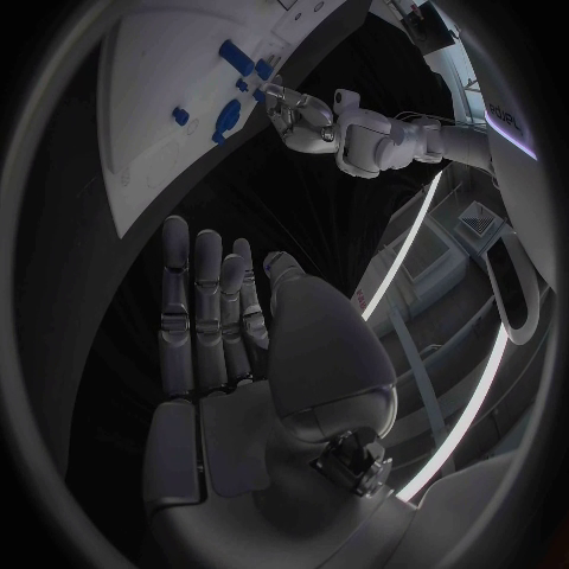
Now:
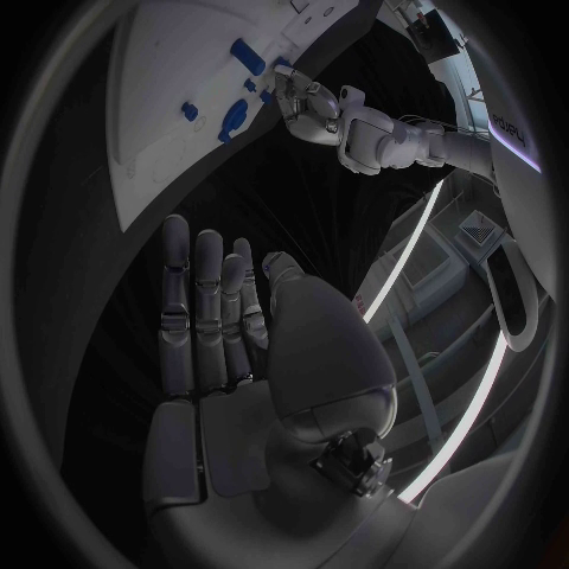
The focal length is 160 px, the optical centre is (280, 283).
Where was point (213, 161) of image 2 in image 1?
[209, 162]
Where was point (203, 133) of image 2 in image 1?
[196, 135]
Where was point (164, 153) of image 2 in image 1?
[157, 158]
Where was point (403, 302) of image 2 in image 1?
[404, 296]
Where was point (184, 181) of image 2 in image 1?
[179, 185]
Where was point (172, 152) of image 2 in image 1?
[165, 157]
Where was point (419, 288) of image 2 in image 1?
[419, 281]
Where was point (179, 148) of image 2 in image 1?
[173, 152]
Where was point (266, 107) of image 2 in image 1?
[259, 105]
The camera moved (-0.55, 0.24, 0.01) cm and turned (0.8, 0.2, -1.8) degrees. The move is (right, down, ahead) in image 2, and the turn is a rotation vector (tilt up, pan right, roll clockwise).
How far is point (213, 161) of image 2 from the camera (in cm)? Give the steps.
In image 1: (209, 162)
Lens distortion: too large to triangulate
Depth by eye ≈ 34.8 cm
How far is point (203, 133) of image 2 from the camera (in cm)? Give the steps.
In image 1: (196, 135)
Lens distortion: too large to triangulate
Depth by eye ≈ 19.4 cm
